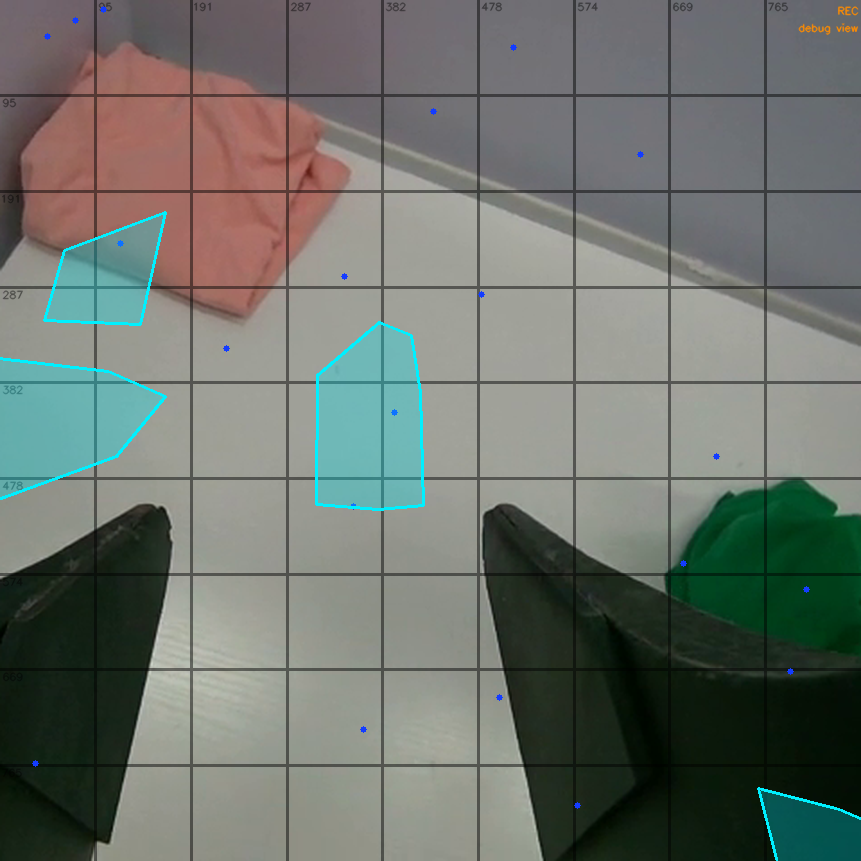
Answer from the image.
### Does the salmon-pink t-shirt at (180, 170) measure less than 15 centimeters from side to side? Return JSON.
{"value": false}

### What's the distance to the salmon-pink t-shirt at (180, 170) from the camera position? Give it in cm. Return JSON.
{"value_cm": 59.1}

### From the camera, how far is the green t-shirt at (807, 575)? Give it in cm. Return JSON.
{"value_cm": 43.1}

